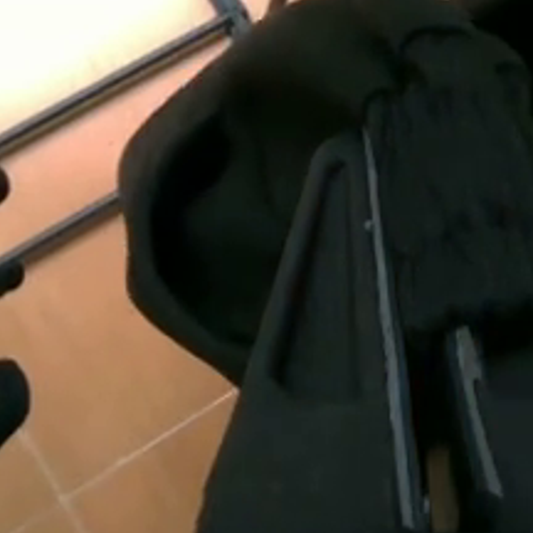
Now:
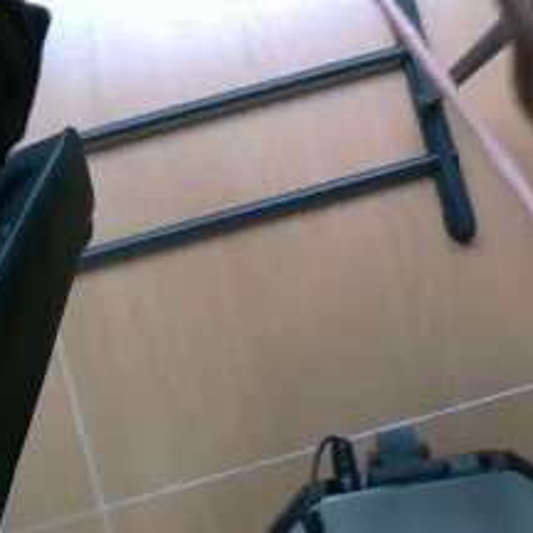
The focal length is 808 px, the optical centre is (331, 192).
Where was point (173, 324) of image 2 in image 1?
[85, 312]
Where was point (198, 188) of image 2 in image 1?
[75, 185]
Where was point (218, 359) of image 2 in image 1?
[134, 331]
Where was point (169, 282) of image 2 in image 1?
[70, 276]
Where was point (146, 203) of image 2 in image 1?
[30, 210]
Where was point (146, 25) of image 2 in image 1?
out of view
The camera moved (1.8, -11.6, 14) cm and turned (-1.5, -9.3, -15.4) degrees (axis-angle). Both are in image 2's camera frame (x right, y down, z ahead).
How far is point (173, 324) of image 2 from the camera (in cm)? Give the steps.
Same point in image 1: (85, 312)
Lens distortion: small
Corrected for the turn = (85, 312) rotated by (1.5, 9.3, 15.4) degrees = (203, 237)
Parallax in y = 237 - 324 = -87 px
Pixels from centre = 237 - 192 = 45 px
Depth = (focal length * move down - pixels from centre * move ahead) / parallax = (808 * (-11.6) - 45 * 14) / (-87) = (-9372.8 - 630) / (-87) = -10002.8 / (-87) = 115.0 cm
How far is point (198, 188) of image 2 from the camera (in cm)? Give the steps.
Same point in image 1: (75, 185)
Lens distortion: small
Corrected for the turn = (75, 185) rotated by (1.5, 9.3, 15.4) degrees = (225, 116)
Parallax in y = 116 - 188 = -72 px
Pixels from centre = 116 - 192 = -76 px
Depth = (focal length * move down - pixels from centre * move ahead) / parallax = (808 * (-11.6) - (-76) * 14) / (-72) = (-9372.8 - (-1064)) / (-72) = -8308.8 / (-72) = 115.4 cm
